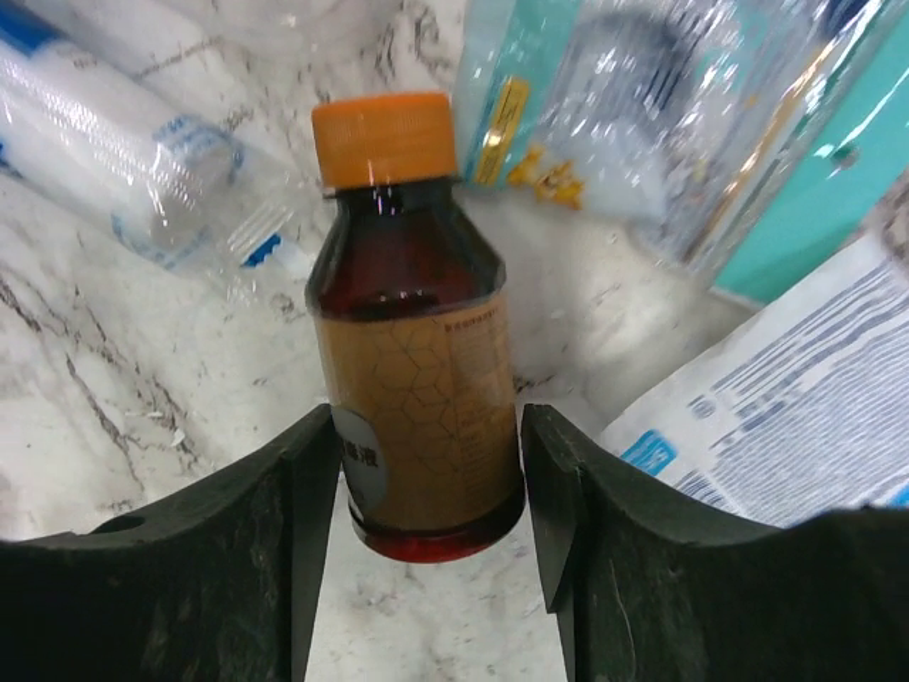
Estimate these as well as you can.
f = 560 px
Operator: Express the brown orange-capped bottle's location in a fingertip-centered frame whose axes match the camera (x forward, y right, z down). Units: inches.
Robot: [-1.8, -0.1, -1.0]
